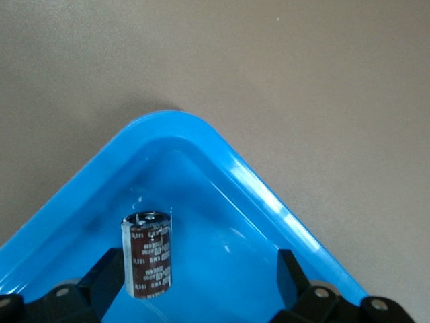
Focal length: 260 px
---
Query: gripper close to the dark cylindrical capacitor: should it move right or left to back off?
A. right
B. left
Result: A.
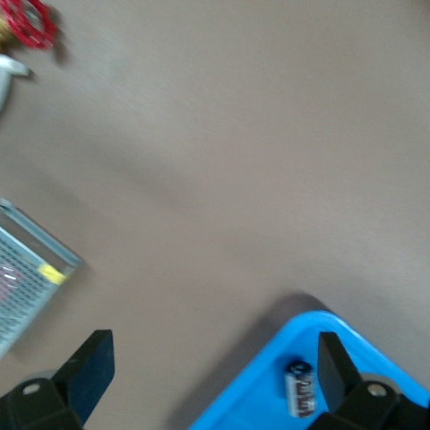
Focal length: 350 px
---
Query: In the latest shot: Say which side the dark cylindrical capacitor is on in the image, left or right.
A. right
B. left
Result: A.
